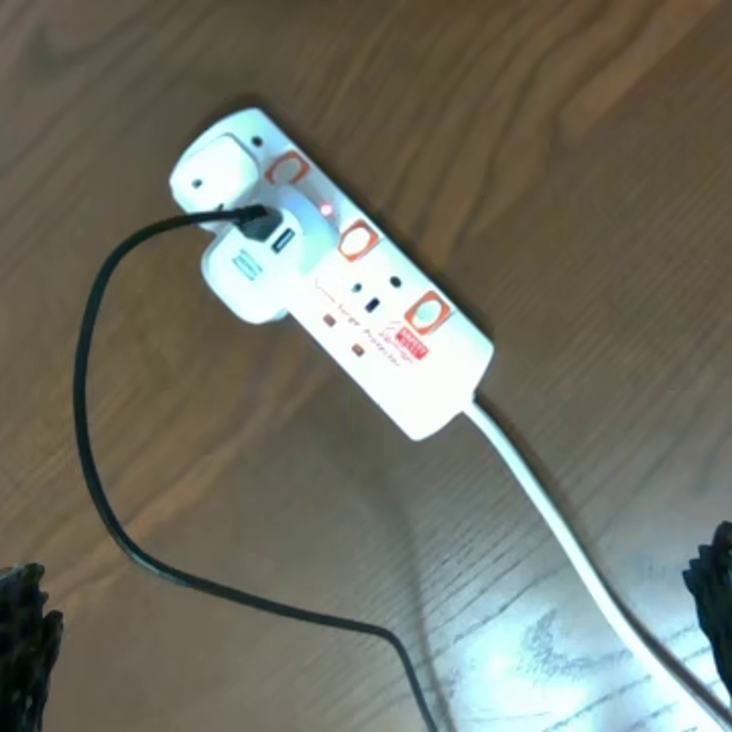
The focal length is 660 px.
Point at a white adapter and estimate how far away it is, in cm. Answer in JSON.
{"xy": [324, 271], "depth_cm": 35.1}
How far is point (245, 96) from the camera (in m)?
0.383
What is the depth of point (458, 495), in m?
0.371
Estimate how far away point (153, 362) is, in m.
0.409
